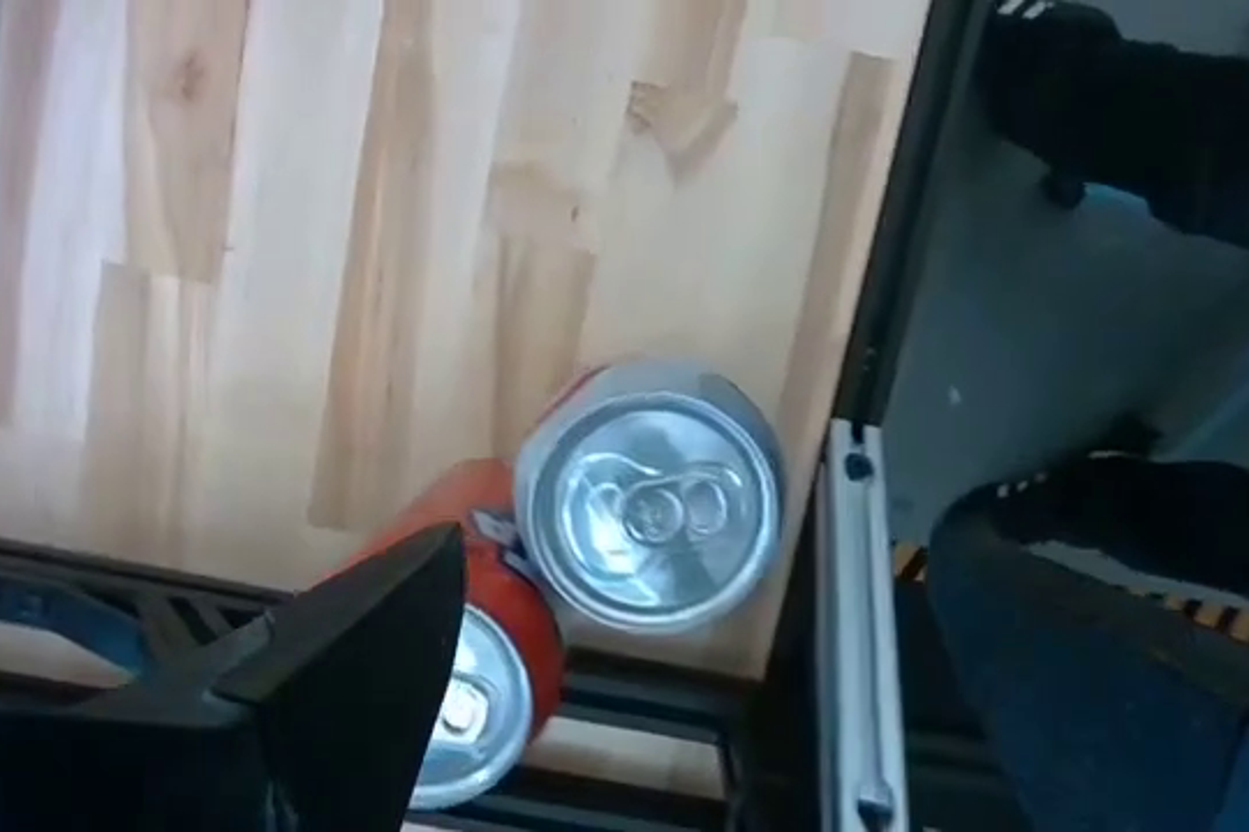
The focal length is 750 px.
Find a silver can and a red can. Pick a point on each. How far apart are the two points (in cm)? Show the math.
Silver can: at (651, 498), depth ≈ 16.2 cm
Red can: at (500, 703), depth ≈ 17.0 cm
Offset across the image ≈ 5.8 cm
Depth offset = 17.0 - 16.2 = 0.8 cm
Distance = √(offset across the image² + depth offset²) = √(5.8² + 0.8²) = 5.9 cm
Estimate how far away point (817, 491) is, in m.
0.286
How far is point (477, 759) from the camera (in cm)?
17.2
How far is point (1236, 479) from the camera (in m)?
0.781
